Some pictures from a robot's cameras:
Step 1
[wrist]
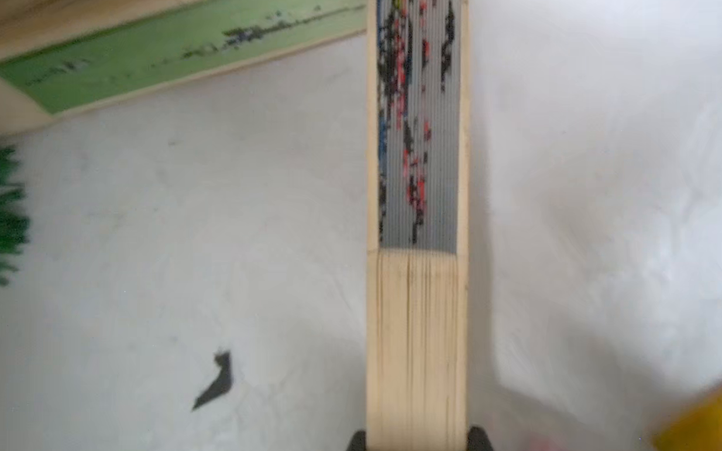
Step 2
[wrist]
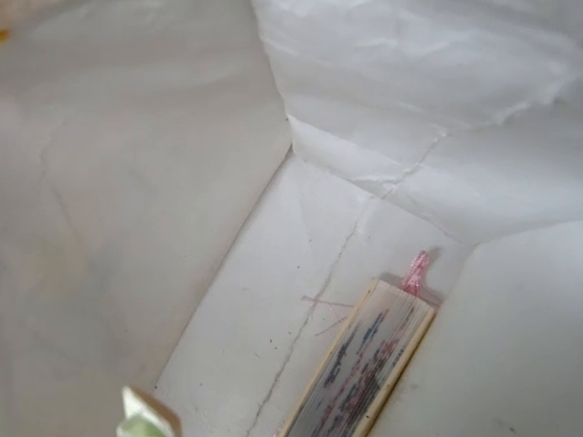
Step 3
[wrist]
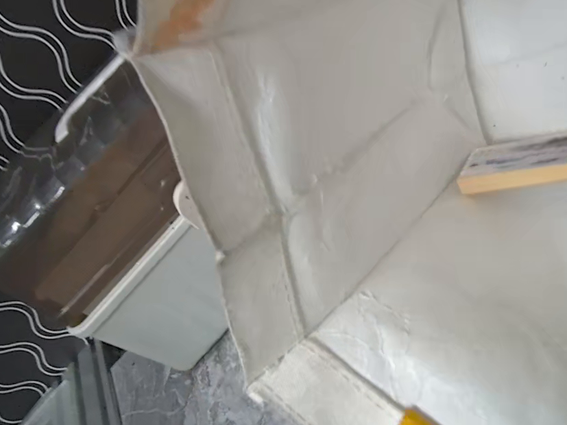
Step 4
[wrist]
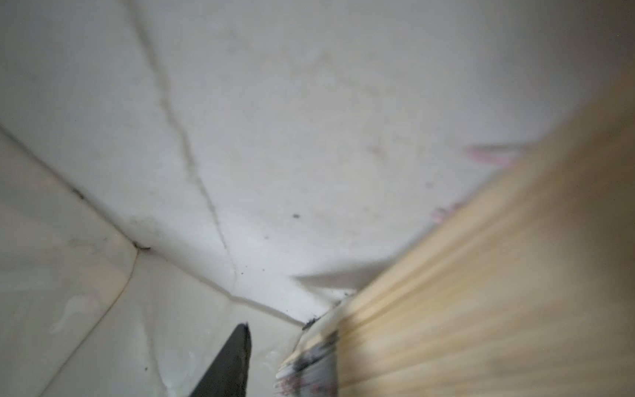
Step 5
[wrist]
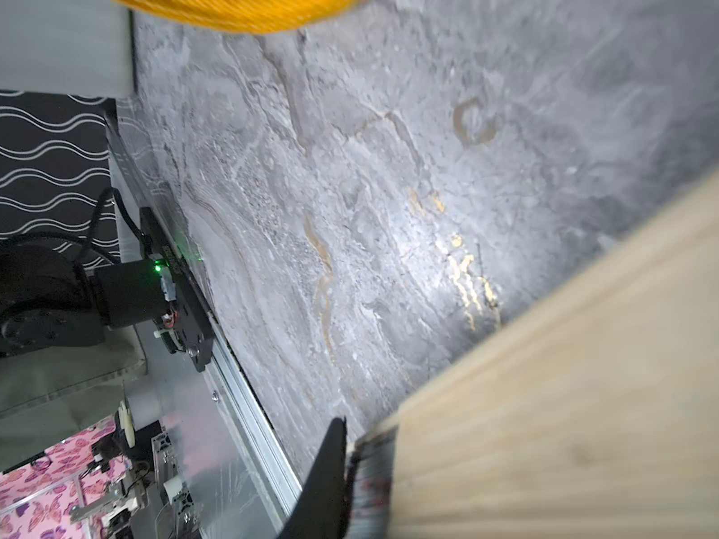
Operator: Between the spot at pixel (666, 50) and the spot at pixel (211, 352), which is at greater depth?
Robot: the spot at pixel (211, 352)
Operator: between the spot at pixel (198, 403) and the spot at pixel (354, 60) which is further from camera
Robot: the spot at pixel (198, 403)
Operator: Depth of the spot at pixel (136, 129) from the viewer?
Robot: about 36.5 centimetres
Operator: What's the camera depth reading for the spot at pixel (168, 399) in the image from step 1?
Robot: about 12.1 centimetres
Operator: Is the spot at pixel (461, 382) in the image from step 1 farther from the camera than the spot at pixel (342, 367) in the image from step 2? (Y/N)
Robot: N
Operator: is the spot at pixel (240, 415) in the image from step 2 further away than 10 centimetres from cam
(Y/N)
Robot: Y
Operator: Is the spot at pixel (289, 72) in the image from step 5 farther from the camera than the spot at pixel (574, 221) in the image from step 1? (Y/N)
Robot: Y
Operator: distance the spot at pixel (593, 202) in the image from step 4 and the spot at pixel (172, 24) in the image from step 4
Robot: about 6.7 centimetres
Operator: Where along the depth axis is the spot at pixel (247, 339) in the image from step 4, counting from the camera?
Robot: about 8.8 centimetres
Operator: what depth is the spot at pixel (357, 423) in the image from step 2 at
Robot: about 24.5 centimetres
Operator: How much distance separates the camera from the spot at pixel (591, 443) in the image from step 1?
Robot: about 10.0 centimetres
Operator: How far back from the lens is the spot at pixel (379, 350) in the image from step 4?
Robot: about 6.5 centimetres
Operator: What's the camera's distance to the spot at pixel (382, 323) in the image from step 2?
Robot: about 25.8 centimetres
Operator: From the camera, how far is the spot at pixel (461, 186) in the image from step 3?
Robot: about 26.5 centimetres
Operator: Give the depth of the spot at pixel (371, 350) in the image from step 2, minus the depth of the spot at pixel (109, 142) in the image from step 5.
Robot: -22.6 centimetres
